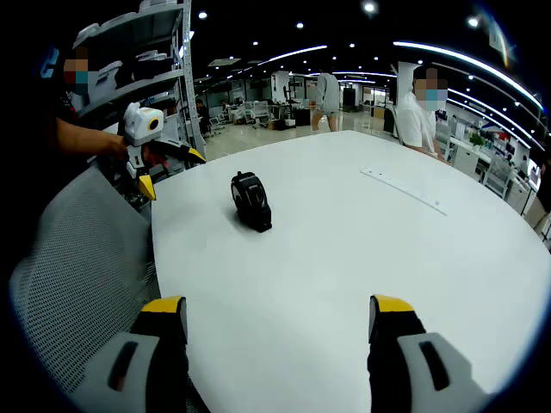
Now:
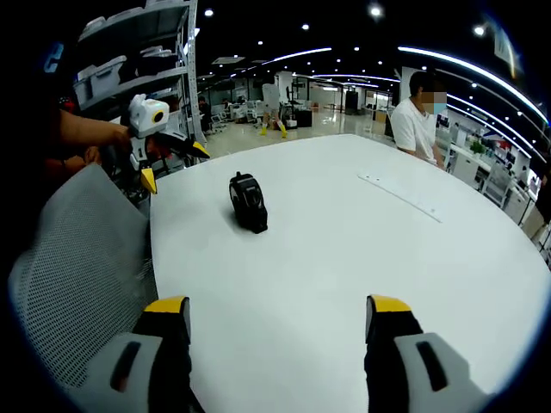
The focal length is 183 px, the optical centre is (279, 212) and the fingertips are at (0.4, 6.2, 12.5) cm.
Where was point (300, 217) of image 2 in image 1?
[303, 214]
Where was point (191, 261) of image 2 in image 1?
[194, 263]
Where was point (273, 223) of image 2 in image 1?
[276, 221]
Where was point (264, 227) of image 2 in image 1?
[268, 226]
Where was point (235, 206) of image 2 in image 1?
[238, 205]
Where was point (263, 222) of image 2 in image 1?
[267, 221]
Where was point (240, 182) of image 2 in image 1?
[242, 181]
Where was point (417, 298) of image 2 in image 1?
[420, 295]
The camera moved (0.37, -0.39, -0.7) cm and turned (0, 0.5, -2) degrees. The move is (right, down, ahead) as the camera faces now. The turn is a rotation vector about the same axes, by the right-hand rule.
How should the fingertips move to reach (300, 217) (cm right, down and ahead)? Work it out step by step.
In image 1: (303, 214)
Lens distortion: small
Corrected for the turn = (303, 214) rotated by (0, -0.5, 2) degrees = (301, 215)
Disparity in y = 215 - 217 = -2 px, too small to triangulate
Depth ~ 36.3 cm
Right of the camera = (x - centre x) * depth / focal length = (300 - 279) * 36.3 / 183 = 4.2 cm
Down from the camera = (y - centre y) * depth / focal length = (217 - 212) * 36.3 / 183 = 1.0 cm
Offset = (right, down, depth) - fingertips = (4.2, 1.0, 36.3) - (0.4, 6.2, 12.5) = (3.8, -5.2, 23.8) cm
Between the fingers? no
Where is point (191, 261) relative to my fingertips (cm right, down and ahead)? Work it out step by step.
In image 1: (194, 263)
Lens distortion: too large to triangulate
Depth ~ 27.2 cm
Right of the camera ~ -14.6 cm
Down from the camera ~ 8.3 cm
Offset = (right, down, depth) - fingertips = (-14.6, 8.3, 27.2) - (0.4, 6.2, 12.5) = (-15.0, 2.1, 14.7) cm
Between the fingers? no
